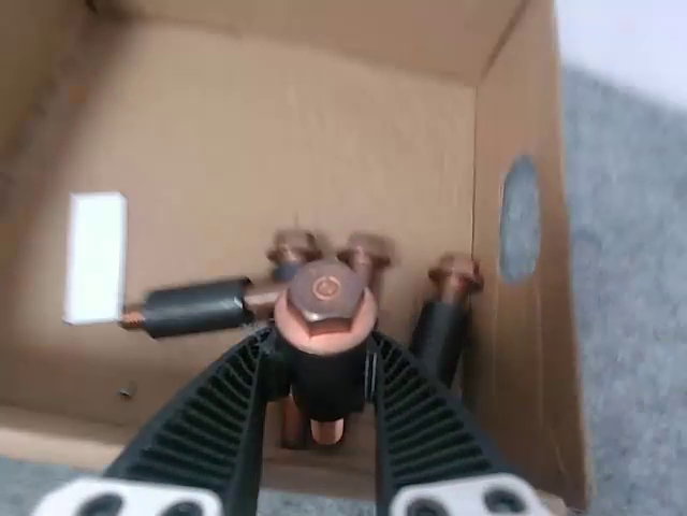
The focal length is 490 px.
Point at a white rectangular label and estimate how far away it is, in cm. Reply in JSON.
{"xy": [93, 255], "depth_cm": 20.8}
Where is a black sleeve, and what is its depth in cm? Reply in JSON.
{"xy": [322, 383], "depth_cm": 12.0}
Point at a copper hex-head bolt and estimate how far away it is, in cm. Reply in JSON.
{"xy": [325, 305], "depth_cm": 11.1}
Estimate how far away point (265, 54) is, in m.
0.260
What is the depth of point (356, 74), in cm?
26.3
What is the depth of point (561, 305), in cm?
15.8
